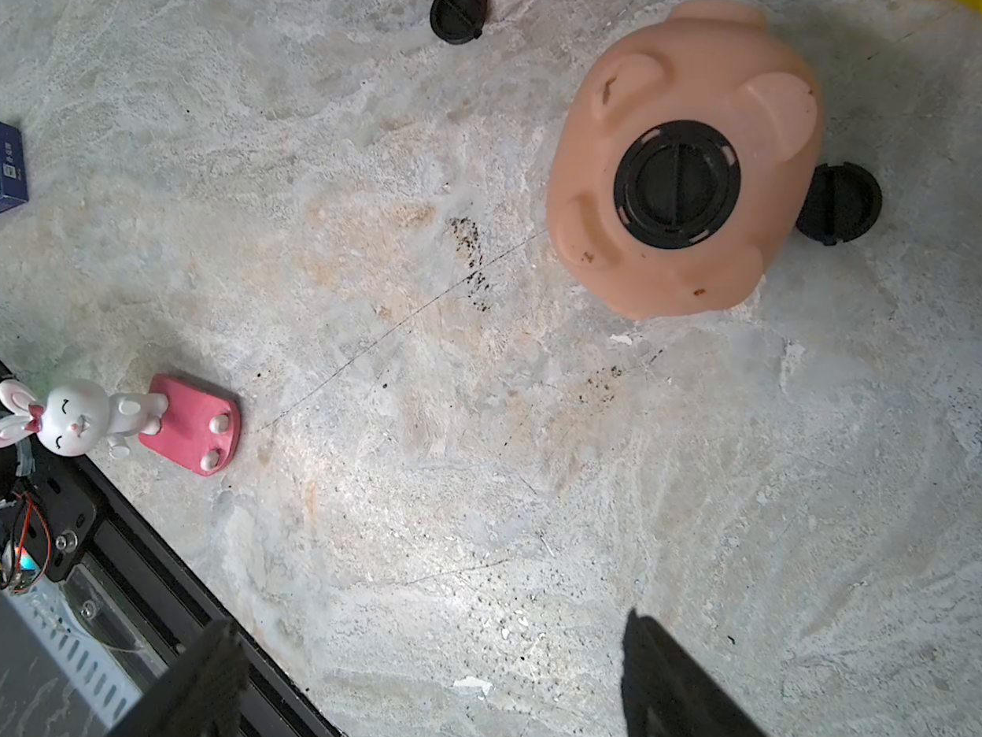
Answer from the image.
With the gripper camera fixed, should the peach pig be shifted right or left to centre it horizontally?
left
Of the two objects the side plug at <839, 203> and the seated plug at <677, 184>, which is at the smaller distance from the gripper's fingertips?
the seated plug
